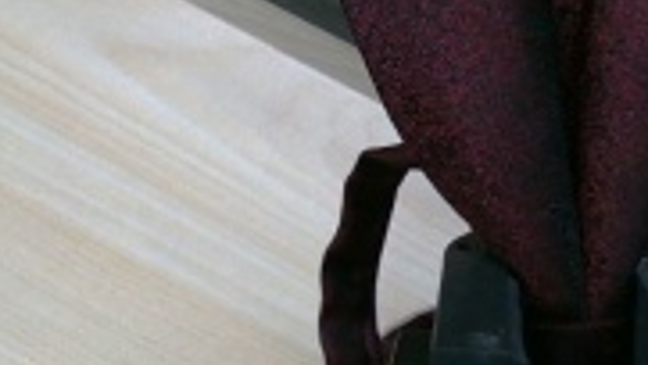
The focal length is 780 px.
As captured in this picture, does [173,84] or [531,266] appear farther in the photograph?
[173,84]

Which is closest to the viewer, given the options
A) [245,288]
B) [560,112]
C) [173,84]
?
[560,112]

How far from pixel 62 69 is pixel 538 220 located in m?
0.216

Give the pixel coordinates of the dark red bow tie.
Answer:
(567, 30)

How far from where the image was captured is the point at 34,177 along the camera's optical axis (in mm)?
259

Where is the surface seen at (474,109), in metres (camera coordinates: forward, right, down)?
(0.087, 0.017, -0.008)

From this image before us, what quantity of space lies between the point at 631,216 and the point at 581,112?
0.044 ft

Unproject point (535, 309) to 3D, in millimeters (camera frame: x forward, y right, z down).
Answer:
(87, 24, 15)

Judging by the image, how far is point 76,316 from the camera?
240 millimetres

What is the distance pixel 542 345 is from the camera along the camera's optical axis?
0.280ft

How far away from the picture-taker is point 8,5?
0.931 feet

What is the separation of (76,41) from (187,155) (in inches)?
2.21

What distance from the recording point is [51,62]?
27.3 cm

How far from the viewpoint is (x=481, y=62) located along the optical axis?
0.282 feet

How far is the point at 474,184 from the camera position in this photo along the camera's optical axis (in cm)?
8.8

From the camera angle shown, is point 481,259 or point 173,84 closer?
point 481,259

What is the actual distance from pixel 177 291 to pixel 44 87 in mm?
82

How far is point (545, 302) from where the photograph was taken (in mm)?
86
